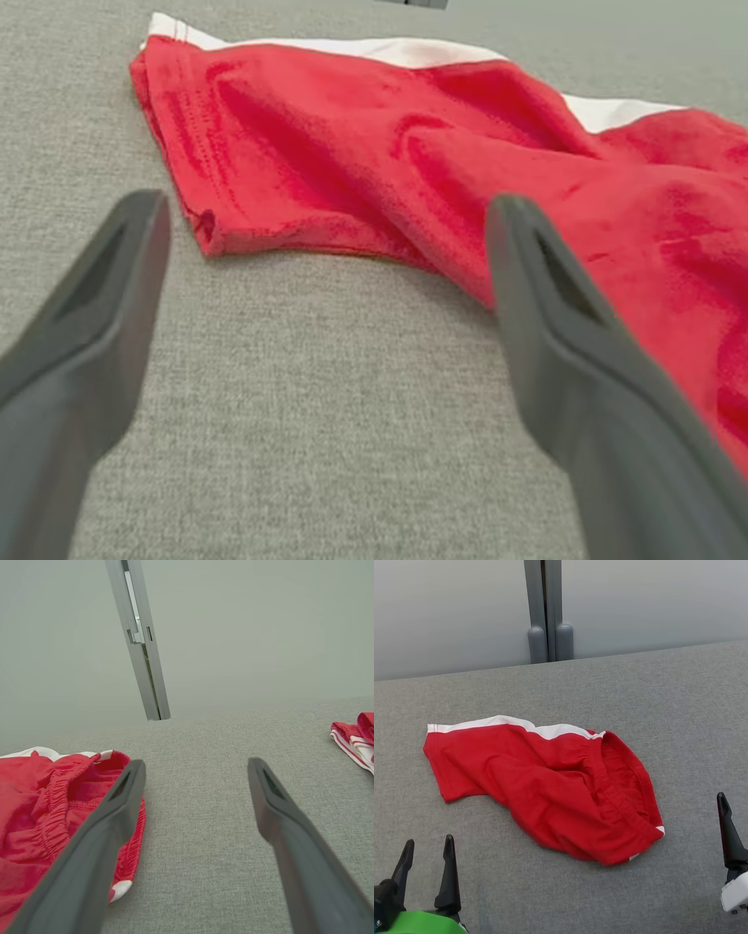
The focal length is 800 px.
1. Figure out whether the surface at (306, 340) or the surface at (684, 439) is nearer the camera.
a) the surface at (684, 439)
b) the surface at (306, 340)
a) the surface at (684, 439)
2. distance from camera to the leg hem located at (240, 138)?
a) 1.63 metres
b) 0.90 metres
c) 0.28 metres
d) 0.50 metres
c) 0.28 metres
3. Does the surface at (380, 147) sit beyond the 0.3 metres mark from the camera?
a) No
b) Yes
a) No
